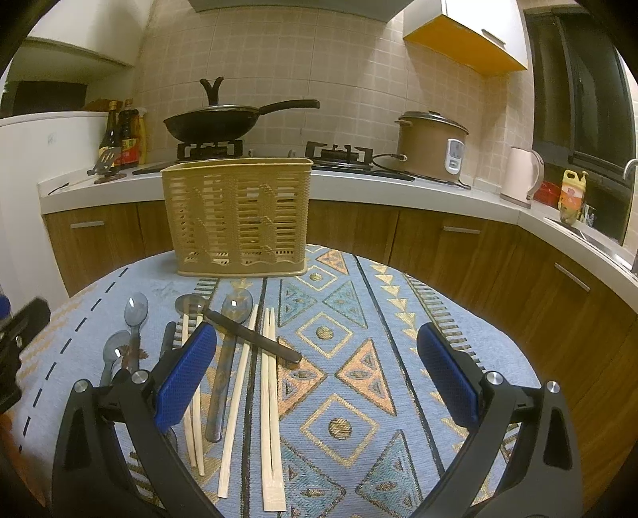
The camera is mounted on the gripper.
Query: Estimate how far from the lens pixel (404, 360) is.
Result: 8.0 inches
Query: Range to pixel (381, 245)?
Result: 22.2 inches
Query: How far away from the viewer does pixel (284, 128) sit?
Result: 35.9 inches
